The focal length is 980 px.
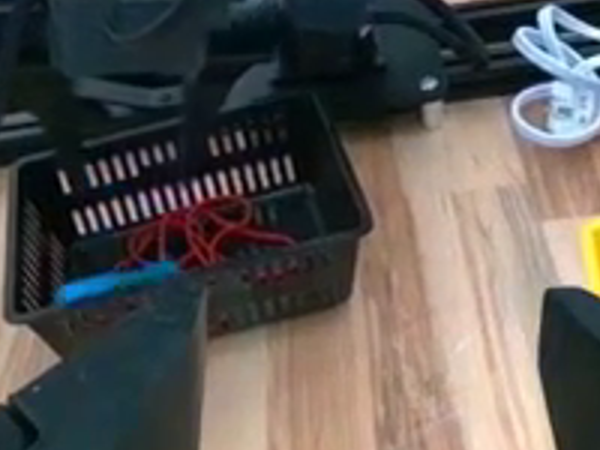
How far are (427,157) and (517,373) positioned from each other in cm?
14.8

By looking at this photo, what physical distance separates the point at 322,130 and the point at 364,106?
2.76 inches

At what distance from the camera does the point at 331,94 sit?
527mm

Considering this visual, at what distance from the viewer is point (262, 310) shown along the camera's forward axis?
1.413ft

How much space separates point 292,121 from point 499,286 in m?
0.135

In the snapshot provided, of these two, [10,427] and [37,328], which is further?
[37,328]

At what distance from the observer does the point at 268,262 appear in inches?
15.95

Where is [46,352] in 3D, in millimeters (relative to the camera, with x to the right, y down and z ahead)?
(-118, 58, 453)

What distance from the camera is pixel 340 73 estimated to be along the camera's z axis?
52.7cm

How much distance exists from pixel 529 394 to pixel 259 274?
0.119m

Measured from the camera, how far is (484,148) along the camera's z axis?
0.513m

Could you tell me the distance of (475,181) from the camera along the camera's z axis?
19.42 inches

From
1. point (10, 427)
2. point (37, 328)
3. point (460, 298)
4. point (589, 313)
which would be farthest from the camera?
point (460, 298)

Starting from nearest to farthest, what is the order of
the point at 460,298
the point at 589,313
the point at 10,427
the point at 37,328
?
the point at 10,427 → the point at 589,313 → the point at 37,328 → the point at 460,298

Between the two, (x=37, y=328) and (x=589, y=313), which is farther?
(x=37, y=328)

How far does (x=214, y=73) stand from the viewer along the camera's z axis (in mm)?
370

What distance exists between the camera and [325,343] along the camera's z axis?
0.430 m

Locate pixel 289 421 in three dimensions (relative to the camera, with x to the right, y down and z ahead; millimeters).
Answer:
(-5, 79, 403)

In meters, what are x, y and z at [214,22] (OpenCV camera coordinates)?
(-0.027, -0.064, 0.303)

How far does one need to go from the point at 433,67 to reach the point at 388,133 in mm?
43

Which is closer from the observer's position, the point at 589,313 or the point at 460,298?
the point at 589,313

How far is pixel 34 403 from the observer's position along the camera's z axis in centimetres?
7.5

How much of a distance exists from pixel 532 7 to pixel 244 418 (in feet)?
1.015
